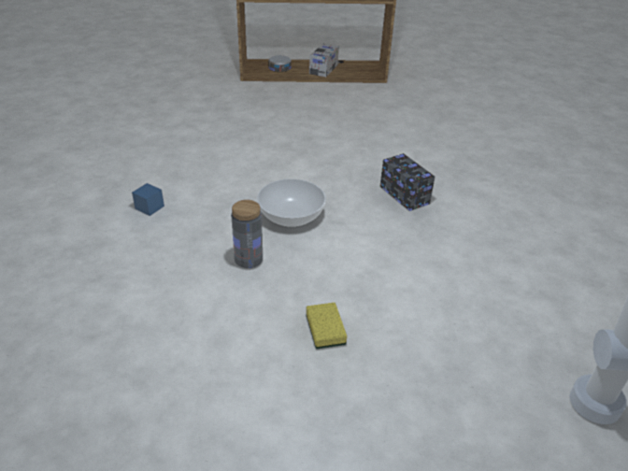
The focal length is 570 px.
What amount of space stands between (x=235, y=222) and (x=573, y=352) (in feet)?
2.339

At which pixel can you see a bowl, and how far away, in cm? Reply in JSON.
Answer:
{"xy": [291, 202], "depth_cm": 147.2}

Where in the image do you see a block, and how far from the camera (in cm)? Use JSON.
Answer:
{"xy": [148, 199], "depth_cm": 139.4}

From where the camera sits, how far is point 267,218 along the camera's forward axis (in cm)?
138.5

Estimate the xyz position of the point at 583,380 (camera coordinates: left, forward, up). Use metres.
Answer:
(-0.473, 1.025, -0.255)

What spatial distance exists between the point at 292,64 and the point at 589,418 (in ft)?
5.317

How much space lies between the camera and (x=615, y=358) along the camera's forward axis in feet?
2.980

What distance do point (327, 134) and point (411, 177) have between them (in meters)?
0.431

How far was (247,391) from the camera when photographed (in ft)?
3.358

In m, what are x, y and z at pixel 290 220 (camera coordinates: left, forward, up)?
(0.056, 1.343, 0.036)

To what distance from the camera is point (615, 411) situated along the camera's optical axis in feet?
3.208

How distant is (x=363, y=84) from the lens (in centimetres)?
207.5

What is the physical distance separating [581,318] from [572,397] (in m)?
0.228

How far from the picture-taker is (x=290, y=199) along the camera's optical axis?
1474mm

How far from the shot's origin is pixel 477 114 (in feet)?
6.261

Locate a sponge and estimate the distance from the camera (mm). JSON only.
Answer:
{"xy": [325, 325], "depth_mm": 1118}

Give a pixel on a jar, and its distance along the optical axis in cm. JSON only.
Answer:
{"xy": [247, 234], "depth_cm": 121.2}

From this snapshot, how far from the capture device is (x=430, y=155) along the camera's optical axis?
169.1 cm
